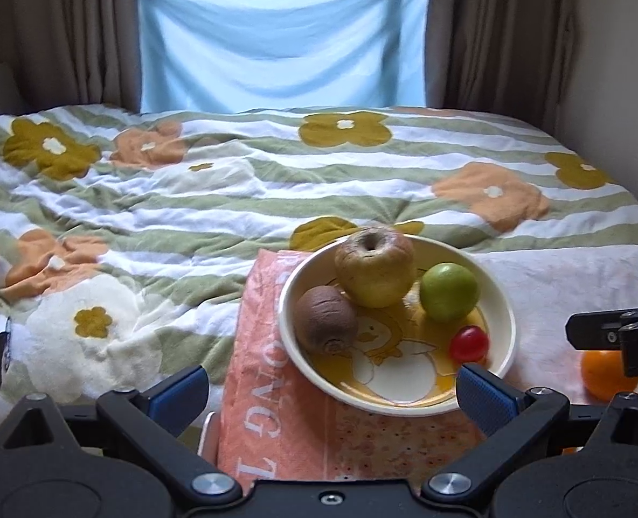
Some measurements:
Operator: Please tell me whether the surface at (568,126) or the surface at (474,173) is farther from the camera.
Robot: the surface at (568,126)
Operator: I'd like the distance from the camera to the surface at (372,274). No need to be exact. Spell it out.
Robot: three hundred twenty-one millimetres
Operator: Depth reading at the surface at (402,12)? No need to be exact. Spell it out.
Robot: one thousand three hundred twenty-six millimetres
Operator: Distance of the surface at (143,217) from the lens? No need to be exact. Spell it out.
Robot: eight hundred forty-three millimetres
Operator: Would you say the surface at (42,237) is behind the surface at (411,138), depth-wise, from the camera's view?
Robot: no
